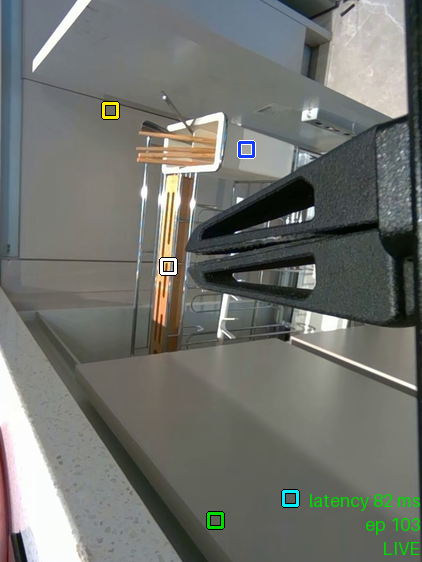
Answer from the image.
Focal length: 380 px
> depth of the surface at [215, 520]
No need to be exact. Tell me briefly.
Somewhere near 230 mm.
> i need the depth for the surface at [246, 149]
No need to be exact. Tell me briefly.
About 576 mm from the camera.
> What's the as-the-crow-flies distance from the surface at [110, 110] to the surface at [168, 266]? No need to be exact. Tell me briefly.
Approximately 338 mm.
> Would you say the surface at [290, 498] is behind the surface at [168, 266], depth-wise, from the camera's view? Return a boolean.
false
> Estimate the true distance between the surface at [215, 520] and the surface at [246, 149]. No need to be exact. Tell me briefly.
About 492 mm, straight-line.
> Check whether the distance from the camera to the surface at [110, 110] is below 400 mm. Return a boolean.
false
